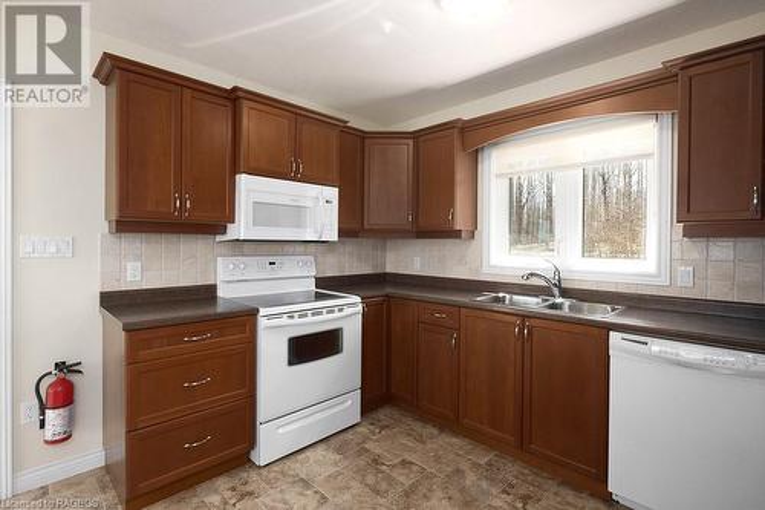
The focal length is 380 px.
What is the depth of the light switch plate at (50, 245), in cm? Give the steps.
Opposite edges: (19, 246), (73, 246)
Real span ≈ 29.5 cm
Apparent span = 73 − 19 = 54 px
Depth = focal length × real span ÷ apparent span = 380 × 29.5 ÷ 54 = 207.6 cm
